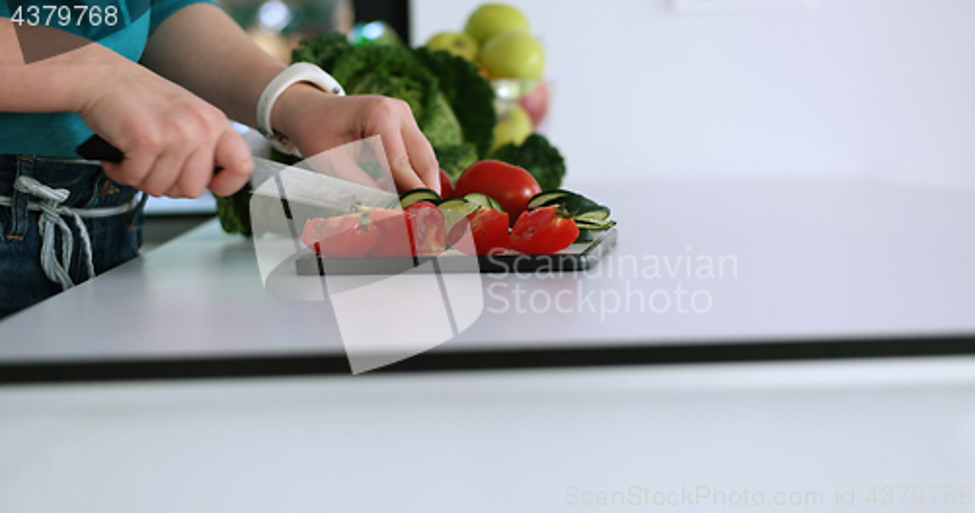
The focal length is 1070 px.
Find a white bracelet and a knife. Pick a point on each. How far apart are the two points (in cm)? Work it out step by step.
White bracelet: pixel (279, 88), depth ~ 93.5 cm
Knife: pixel (287, 182), depth ~ 84.3 cm
Difference in the image plane ~ 9.2 cm
Depth difference = 93.5 - 84.3 = 9.2 cm
Distance = sqrt(difference in the image plane**2 + depth difference**2) = sqrt(9.2**2 + 9.2**2) = 13.0 cm
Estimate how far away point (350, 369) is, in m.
0.630
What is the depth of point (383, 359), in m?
0.630
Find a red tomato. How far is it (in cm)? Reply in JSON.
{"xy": [500, 184], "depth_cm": 99.2}
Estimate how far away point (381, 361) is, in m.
0.630
